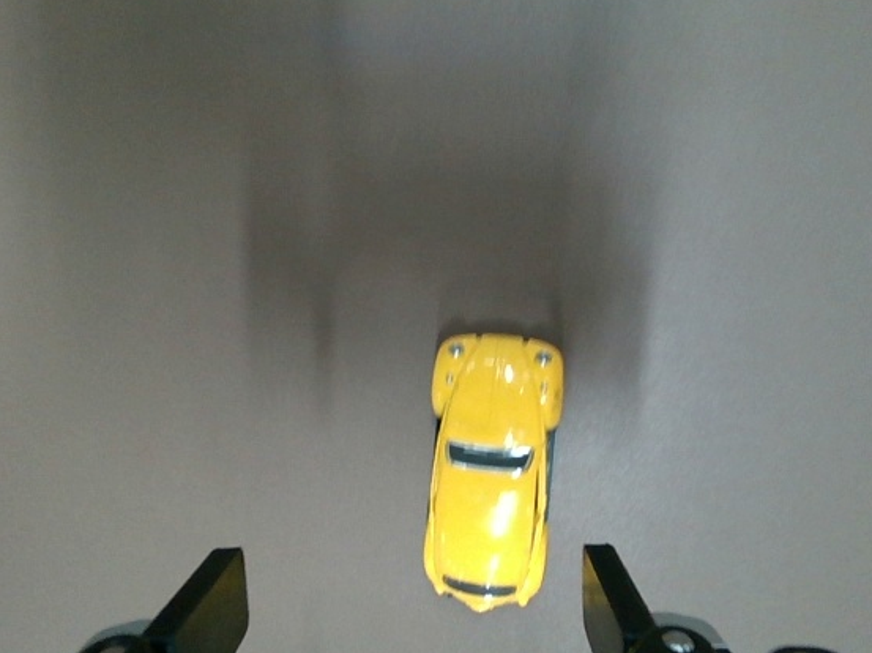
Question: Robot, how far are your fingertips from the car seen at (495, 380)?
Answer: Around 2.4 in to the car seen at (495, 380).

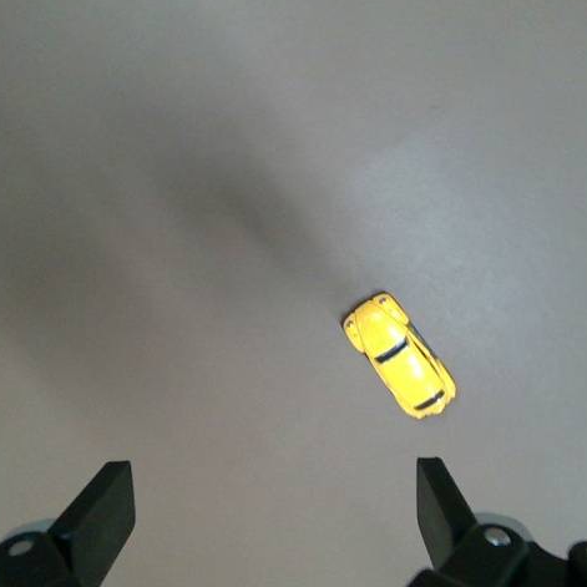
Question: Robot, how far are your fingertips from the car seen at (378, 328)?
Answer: Around 7.9 in to the car seen at (378, 328).

